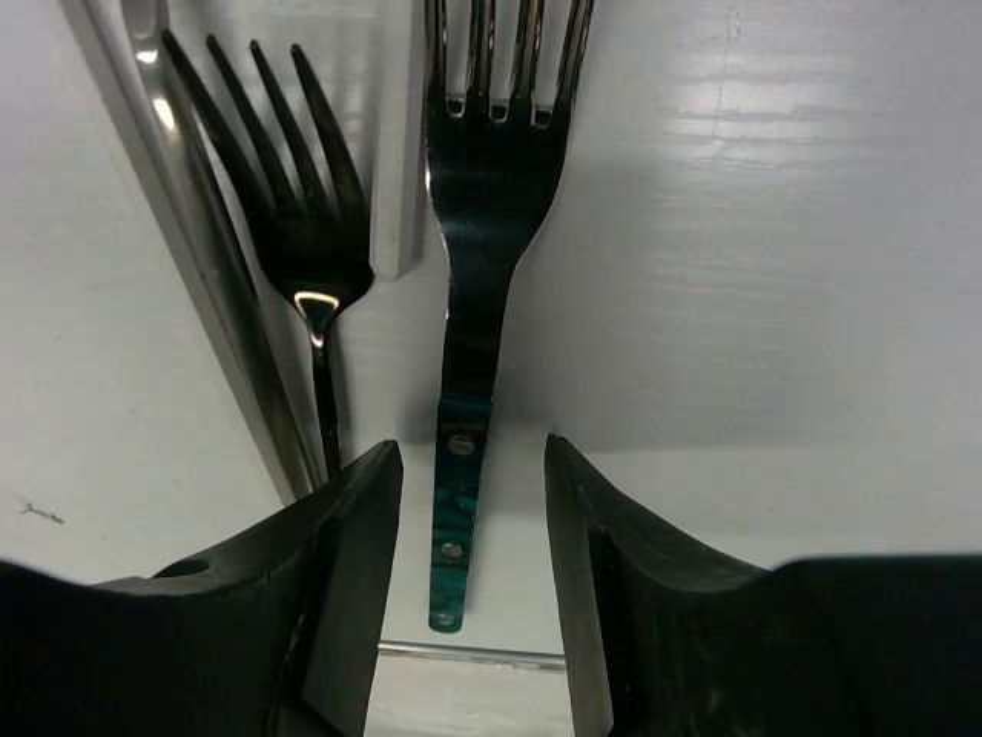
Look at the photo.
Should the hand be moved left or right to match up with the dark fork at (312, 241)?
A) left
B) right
A

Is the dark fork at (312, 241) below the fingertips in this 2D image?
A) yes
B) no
B

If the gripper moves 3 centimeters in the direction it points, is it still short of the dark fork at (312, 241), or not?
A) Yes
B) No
B

